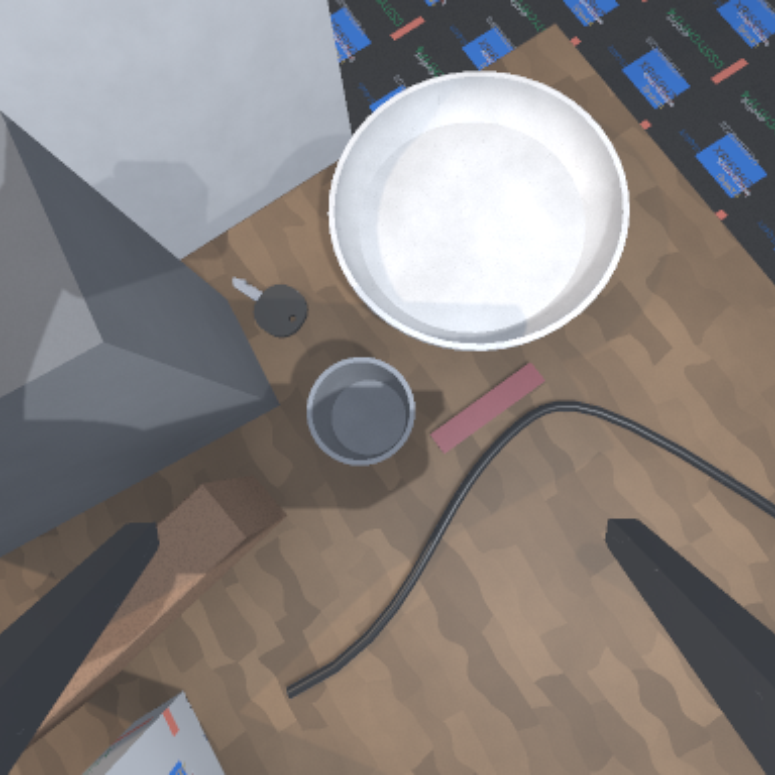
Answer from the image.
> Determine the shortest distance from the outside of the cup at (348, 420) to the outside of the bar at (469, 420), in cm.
1.1
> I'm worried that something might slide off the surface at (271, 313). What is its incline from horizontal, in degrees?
0
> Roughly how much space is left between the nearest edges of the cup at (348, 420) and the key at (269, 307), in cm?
3.9
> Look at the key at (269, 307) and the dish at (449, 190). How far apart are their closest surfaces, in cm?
2.8
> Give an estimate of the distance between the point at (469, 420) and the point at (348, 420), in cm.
6.1
